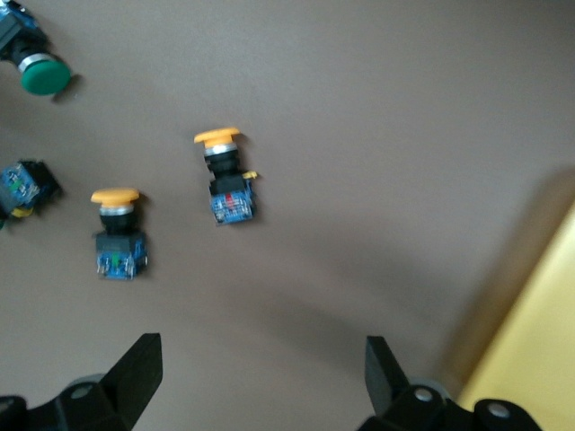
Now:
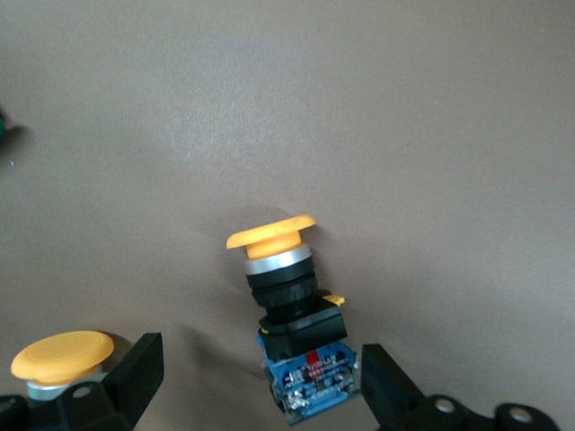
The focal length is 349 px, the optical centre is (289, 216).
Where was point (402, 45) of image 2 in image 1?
[289, 25]
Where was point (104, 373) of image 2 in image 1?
[134, 209]
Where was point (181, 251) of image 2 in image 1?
[172, 145]
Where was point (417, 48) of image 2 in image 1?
[298, 28]
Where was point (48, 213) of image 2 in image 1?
[97, 125]
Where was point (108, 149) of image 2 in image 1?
[129, 88]
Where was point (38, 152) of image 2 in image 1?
[89, 89]
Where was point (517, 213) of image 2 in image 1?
[351, 122]
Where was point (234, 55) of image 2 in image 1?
[197, 32]
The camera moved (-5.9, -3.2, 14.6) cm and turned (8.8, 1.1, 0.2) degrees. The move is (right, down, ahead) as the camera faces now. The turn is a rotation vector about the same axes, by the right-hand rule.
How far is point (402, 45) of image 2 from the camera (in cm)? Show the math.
In image 1: (289, 25)
Lens distortion: small
Without the rotation = (289, 25) rotated by (-8.8, -1.1, -0.2) degrees = (282, 90)
Disparity in x = 282 − 402 = -120 px
Pixels from centre = 282 − 289 = -7 px
Depth = (focal length × move right − pixels from centre × move ahead) ÷ disparity = (349 × (-5.9) − (-7) × 14.6) ÷ (-120) = (-2059.1 − (-102.2)) ÷ (-120) = -1956.9 ÷ (-120) = 16.3 cm
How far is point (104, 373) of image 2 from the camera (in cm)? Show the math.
In image 1: (134, 209)
Lens distortion: small
Without the rotation = (134, 209) rotated by (-8.8, -1.1, -0.2) degrees = (125, 264)
Disparity in y = 264 − 373 = -109 px
Pixels from centre = 264 − 216 = 48 px
Depth = (focal length × move down − pixels from centre × move ahead) ÷ disparity = (349 × (-3.2) − 48 × 14.6) ÷ (-109) = (-1116.8 − 700.8) ÷ (-109) = -1817.6 ÷ (-109) = 16.7 cm
